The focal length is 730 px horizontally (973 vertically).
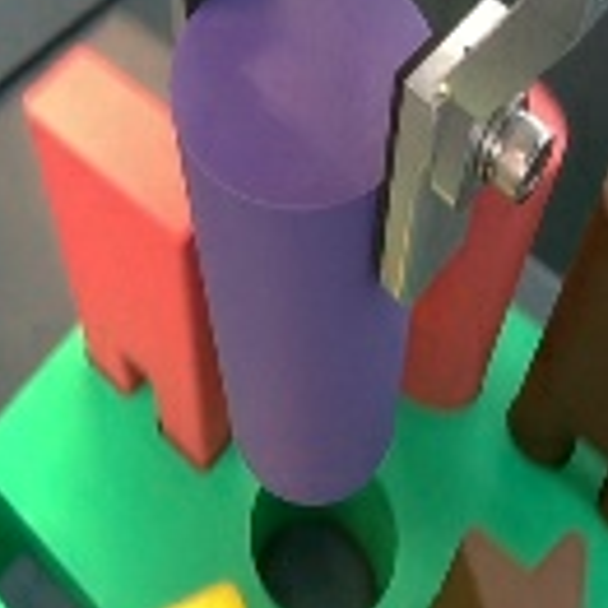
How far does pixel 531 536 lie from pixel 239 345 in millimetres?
150

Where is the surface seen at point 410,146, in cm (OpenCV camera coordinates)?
(1.7, -1.8, 11.3)

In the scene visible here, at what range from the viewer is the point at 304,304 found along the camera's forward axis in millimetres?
144

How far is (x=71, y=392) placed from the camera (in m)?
0.28

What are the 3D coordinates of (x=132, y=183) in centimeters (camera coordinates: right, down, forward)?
(-4.7, -2.5, 19.5)

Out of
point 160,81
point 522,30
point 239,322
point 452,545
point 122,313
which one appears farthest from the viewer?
point 160,81

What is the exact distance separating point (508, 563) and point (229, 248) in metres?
0.12

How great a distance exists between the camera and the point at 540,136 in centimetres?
11.0

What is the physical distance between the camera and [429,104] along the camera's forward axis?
0.11 metres

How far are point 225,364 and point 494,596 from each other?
0.09 metres

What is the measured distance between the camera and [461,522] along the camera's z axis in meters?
0.27

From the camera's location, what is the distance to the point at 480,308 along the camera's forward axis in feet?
0.80

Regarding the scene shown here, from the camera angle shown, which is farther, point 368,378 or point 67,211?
point 67,211

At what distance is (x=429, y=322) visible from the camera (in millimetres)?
251

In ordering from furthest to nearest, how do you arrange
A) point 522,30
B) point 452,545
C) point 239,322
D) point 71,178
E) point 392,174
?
point 452,545 → point 71,178 → point 239,322 → point 392,174 → point 522,30

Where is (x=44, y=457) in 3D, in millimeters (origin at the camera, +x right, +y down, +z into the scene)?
(-97, 43, 267)

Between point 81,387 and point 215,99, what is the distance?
0.17m

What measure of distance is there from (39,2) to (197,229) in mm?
340

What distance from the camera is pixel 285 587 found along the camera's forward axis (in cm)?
30.0

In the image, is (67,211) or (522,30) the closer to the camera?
(522,30)

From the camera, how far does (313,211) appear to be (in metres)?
0.12

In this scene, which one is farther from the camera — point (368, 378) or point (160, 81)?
point (160, 81)

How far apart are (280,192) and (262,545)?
0.19m
